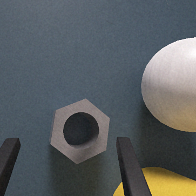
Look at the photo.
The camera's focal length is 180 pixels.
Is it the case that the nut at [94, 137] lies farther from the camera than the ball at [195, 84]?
yes
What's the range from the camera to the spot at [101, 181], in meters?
0.145
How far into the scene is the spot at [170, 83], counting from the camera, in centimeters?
11.4
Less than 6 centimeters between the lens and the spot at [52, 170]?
no
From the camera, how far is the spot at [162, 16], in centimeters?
18.1
